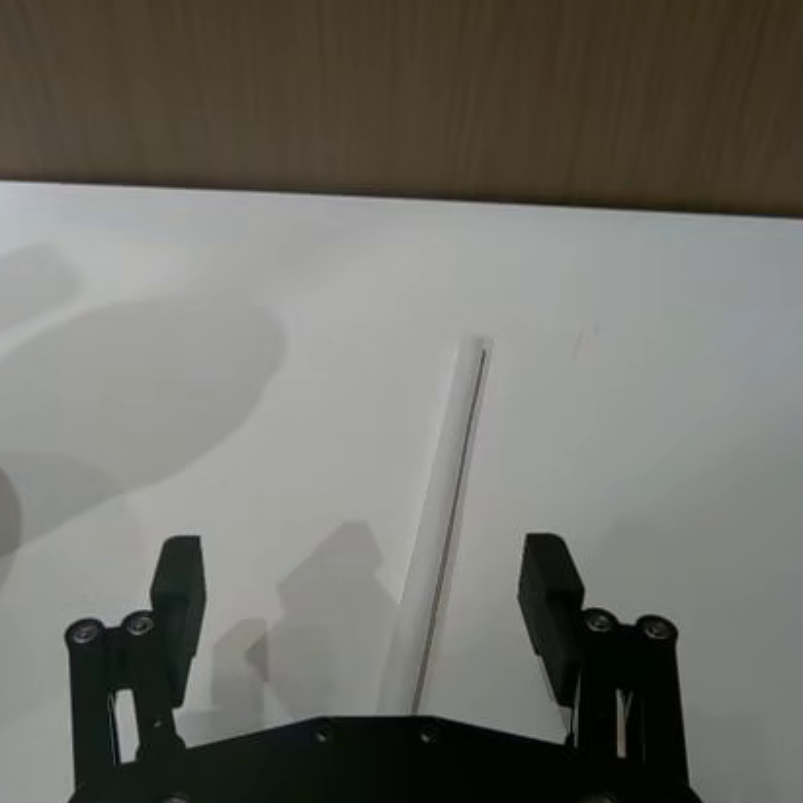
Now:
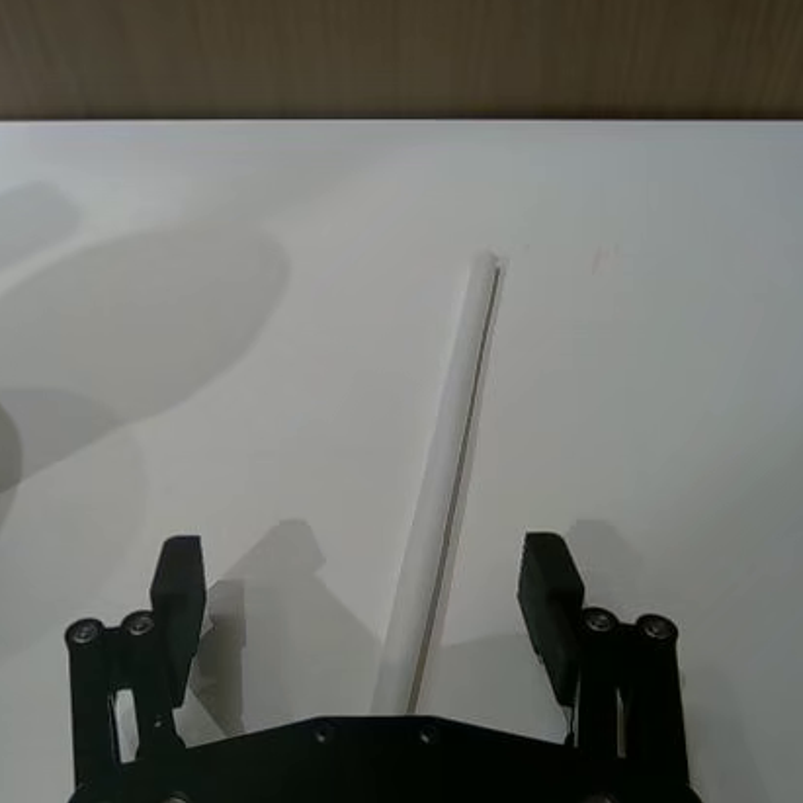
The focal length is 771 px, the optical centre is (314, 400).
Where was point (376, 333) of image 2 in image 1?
[368, 408]
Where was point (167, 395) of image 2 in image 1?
[164, 463]
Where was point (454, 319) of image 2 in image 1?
[443, 397]
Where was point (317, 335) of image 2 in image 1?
[311, 408]
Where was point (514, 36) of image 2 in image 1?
[503, 125]
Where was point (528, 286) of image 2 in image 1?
[513, 366]
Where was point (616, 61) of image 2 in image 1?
[598, 153]
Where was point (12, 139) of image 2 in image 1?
[16, 199]
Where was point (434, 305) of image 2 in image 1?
[424, 382]
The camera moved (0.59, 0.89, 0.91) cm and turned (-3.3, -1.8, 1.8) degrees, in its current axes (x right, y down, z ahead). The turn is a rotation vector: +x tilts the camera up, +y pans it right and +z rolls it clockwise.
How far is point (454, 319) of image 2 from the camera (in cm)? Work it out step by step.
In image 1: (443, 397)
Lens distortion: small
Without the rotation = (443, 397) rotated by (3.3, 1.8, -1.8) degrees = (467, 348)
Parallax in y = 348 - 319 = 29 px
Pixels from centre = 348 - 400 = -52 px
Depth = (focal length * move down - pixels from centre * move ahead) / parallax = (771 * 0.89 - (-52) * 0.91) / 29 = (686.19 - (-47.32)) / 29 = 733.51 / 29 = 25.3 cm
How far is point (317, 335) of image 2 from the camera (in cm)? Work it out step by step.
In image 1: (311, 408)
Lens distortion: small
Without the rotation = (311, 408) rotated by (3.3, 1.8, -1.8) degrees = (335, 363)
Parallax in y = 363 - 335 = 28 px
Pixels from centre = 363 - 400 = -37 px
Depth = (focal length * move down - pixels from centre * move ahead) / parallax = (771 * 0.89 - (-37) * 0.91) / 28 = (686.19 - (-33.67)) / 28 = 719.86 / 28 = 25.7 cm
